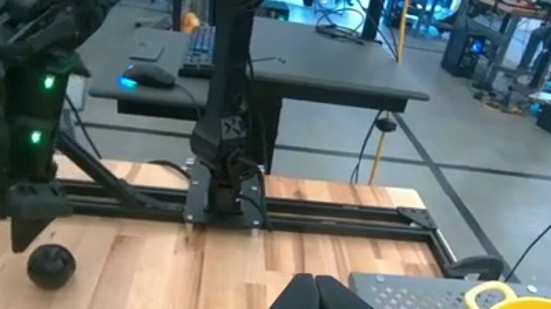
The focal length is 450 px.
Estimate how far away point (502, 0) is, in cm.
441.0
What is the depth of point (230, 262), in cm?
68.0
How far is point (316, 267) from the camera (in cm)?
70.0
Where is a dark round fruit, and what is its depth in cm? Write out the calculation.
Pixel: (51, 260)
Edge pixels: (51, 245), (51, 289)
Size in pixels = 289 − 245 = 44 px
Actual size ≈ 5.6 cm
Depth = focal length × actual size / size in pixels = 450 × 5.6 / 44 = 57.3 cm
